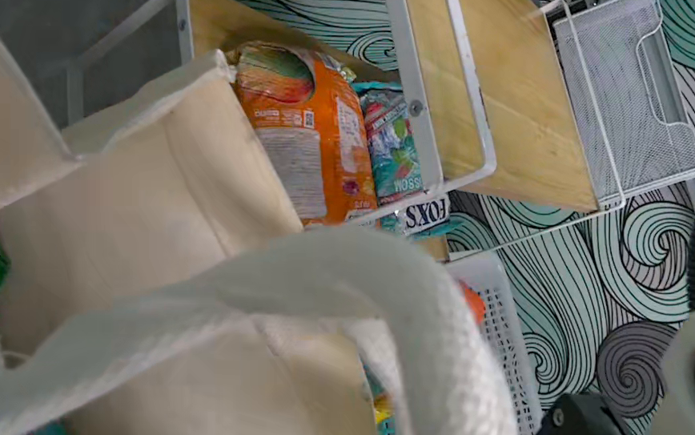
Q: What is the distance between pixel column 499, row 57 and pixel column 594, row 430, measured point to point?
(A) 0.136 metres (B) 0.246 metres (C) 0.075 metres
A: (B) 0.246 metres
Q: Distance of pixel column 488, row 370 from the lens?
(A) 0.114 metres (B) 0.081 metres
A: (B) 0.081 metres
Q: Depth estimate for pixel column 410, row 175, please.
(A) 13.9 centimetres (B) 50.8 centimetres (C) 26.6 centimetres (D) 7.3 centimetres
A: (B) 50.8 centimetres
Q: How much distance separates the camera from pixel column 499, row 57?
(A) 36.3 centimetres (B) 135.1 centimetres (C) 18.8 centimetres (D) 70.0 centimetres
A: (A) 36.3 centimetres
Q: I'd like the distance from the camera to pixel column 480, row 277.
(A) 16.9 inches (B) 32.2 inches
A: (B) 32.2 inches
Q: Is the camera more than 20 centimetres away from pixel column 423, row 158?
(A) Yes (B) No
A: (A) Yes
